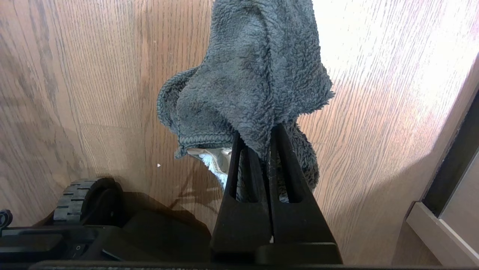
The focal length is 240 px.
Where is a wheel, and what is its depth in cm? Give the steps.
Pixel: (77, 203)
Edge pixels: (68, 186), (93, 211)
Span in pixels = √((93 − 68)² + (211 − 186)²) = 35 px
Physical span ≈ 6.8 cm
Distance from the camera = focal length × physical span / span in pixels = 240 × 6.8 / 35 = 46.6 cm
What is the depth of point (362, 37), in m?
0.399
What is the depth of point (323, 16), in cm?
38.8
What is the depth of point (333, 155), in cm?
49.1
